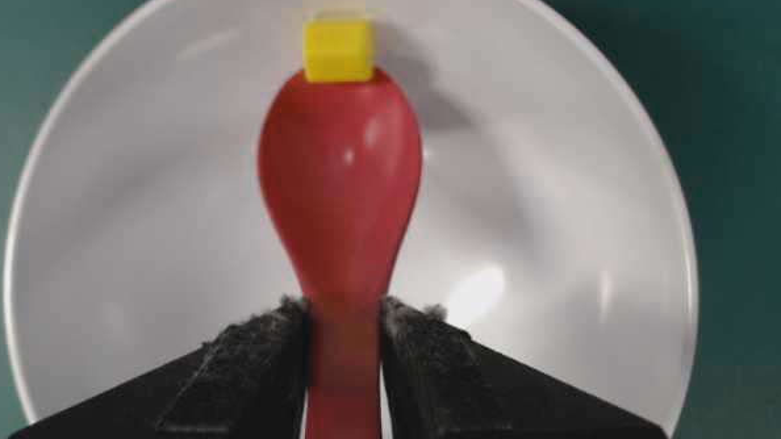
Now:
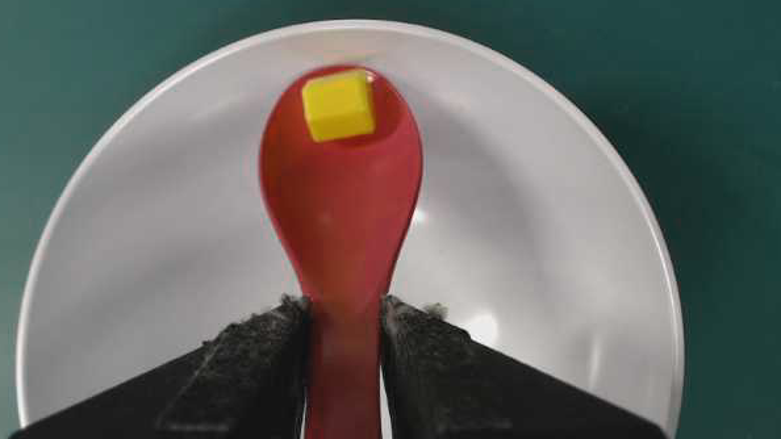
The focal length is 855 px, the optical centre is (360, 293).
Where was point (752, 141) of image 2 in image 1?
[767, 46]
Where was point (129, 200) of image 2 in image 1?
[110, 150]
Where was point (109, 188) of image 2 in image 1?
[88, 140]
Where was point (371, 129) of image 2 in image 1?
[364, 74]
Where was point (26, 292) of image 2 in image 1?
[13, 259]
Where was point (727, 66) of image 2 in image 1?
out of view
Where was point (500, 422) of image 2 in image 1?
on the gripper
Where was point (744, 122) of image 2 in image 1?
[760, 25]
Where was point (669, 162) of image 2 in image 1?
[679, 71]
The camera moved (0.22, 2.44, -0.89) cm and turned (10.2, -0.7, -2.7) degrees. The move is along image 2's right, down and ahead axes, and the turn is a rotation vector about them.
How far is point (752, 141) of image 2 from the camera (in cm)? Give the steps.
Match in image 1: (767, 46)
Lens distortion: small
With the camera's turn undone = (767, 46) rotated by (-10.2, 0.7, 2.7) degrees = (774, 222)
Shift in y = 222 - 141 = 81 px
Pixels from centre = 222 - 293 = -71 px
Depth = (focal length × move down - pixels from centre × move ahead) / shift = (855 × 2.44 - (-71) × (-0.89)) / 81 = (2086.2 - 63.19) / 81 = 2023.01 / 81 = 25.0 cm
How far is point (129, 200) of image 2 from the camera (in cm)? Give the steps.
Match in image 1: (110, 150)
Lens distortion: small
With the camera's turn undone = (110, 150) rotated by (-10.2, 0.7, 2.7) degrees = (128, 293)
Shift in y = 293 - 200 = 93 px
Pixels from centre = 293 - 293 = 0 px
Depth = (focal length × move down - pixels from centre × move ahead) / shift = (855 × 2.44 - 0 × (-0.89)) / 93 = (2086.2 - 0) / 93 = 2086.2 / 93 = 22.4 cm
